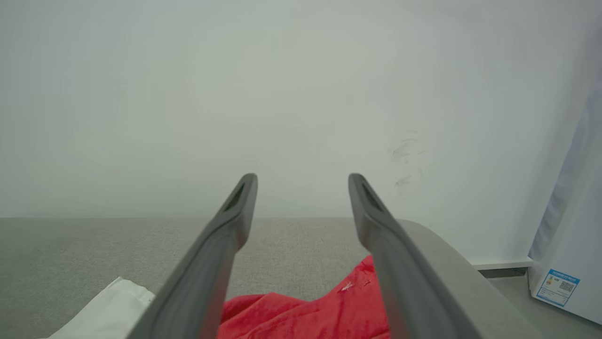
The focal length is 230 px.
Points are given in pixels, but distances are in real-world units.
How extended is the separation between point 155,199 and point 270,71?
48.0 centimetres

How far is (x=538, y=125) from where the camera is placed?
2.039ft

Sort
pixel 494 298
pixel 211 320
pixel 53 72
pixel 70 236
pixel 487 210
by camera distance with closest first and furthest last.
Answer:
pixel 211 320, pixel 494 298, pixel 70 236, pixel 53 72, pixel 487 210

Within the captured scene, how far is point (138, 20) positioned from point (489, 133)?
946mm

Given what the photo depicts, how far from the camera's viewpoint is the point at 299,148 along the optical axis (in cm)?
62.0

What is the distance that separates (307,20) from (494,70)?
0.50m

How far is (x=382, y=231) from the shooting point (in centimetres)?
7.8

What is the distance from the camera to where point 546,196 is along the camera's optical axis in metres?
0.70

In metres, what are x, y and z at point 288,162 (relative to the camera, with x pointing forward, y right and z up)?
(0.630, -0.033, 0.014)

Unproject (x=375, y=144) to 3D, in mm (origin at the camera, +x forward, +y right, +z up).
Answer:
(625, 205, 64)

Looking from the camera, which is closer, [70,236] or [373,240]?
[373,240]

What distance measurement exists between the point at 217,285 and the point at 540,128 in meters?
0.92

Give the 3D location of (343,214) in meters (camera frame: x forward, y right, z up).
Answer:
(0.686, 0.131, -0.140)

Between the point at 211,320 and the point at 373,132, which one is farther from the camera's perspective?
the point at 373,132

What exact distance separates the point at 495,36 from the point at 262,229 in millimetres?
723

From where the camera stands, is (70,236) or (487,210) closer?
(70,236)

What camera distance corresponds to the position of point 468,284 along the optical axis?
331mm

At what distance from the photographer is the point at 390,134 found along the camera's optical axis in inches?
24.28

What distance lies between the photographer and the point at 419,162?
2.115ft

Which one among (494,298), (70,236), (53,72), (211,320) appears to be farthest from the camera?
(53,72)

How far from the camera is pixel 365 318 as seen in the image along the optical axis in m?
0.26

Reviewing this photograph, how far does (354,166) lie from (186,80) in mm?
488

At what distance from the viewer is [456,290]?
1.034 ft
